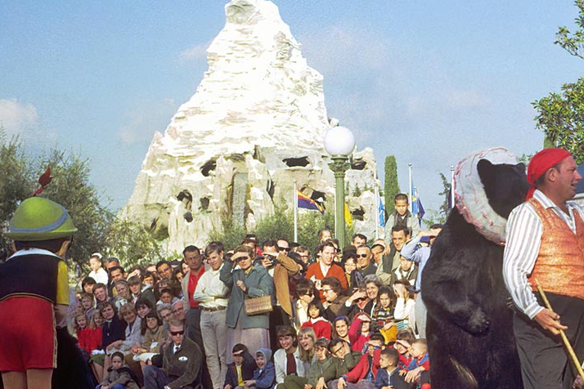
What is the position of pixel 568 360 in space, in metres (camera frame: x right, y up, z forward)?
(1.67, -1.00, 7.01)

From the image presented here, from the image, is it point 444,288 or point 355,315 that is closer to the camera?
point 444,288

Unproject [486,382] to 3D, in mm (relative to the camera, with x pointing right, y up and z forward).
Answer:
(1276, -1233, 7672)

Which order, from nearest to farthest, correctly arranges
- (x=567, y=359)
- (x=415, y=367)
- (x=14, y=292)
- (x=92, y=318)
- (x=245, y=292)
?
(x=567, y=359)
(x=14, y=292)
(x=415, y=367)
(x=245, y=292)
(x=92, y=318)

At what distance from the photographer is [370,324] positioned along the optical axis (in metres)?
12.6

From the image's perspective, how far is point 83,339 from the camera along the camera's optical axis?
54.8ft

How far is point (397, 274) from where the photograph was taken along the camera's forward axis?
1425 centimetres

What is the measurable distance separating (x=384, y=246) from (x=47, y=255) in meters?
7.36

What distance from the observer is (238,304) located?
1382 centimetres

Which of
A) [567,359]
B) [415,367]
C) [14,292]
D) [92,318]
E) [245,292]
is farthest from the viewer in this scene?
[92,318]

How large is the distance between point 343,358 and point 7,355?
4763 mm

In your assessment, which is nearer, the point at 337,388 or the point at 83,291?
the point at 337,388

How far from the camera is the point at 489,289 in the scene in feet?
25.1

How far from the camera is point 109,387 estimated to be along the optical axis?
577 inches

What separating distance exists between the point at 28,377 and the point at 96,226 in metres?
35.8

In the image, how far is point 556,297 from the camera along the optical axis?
22.6ft

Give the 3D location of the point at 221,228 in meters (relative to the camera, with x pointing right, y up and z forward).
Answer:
(-4.78, -2.30, 79.88)

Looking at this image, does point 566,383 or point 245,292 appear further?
point 245,292

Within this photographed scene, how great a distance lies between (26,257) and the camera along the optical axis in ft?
27.3

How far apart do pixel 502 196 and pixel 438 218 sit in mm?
36436

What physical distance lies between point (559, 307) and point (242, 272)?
23.9 ft

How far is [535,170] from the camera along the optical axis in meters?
7.02

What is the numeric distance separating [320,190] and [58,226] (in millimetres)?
71406
